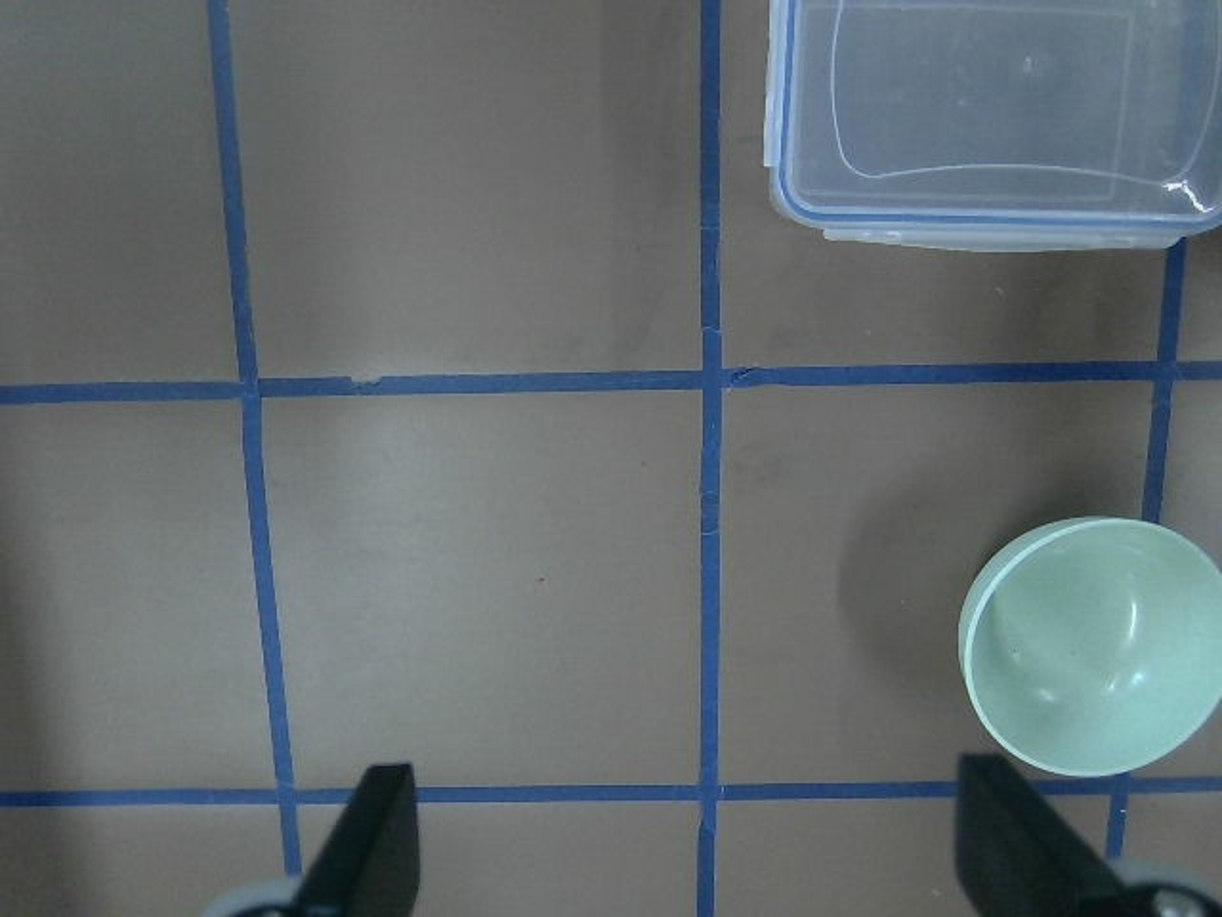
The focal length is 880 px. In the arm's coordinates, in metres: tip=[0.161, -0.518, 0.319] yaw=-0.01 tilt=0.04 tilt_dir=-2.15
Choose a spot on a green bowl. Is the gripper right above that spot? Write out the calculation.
Green bowl: pixel (1093, 616)
Going straight down, the gripper lands at: (652, 489)
Gap right in the image ≈ 0.242 m
Gap up in the image ≈ -0.074 m
Image right, in the arm's axes = (cos(yaw), sin(yaw)) = (cos(-0.01), sin(-0.01)) = (1.000, -0.010)
Image up, in the arm's axes = (-sin(yaw), cos(yaw)) = (0.010, 1.000)
Move = gap right × image right + gap up × image up = 0.242 × (1.000, -0.010) + (-0.074) × (0.010, 1.000) = (0.241, -0.076) m
Target = tip + move = (0.161, -0.518) + (0.241, -0.076) = (0.402, -0.594) m
Distance to move = √(0.241² + (-0.076)²) = 0.253 m
Lined up (within 0.02 m)? 0.253 ≥ 0.02, so no
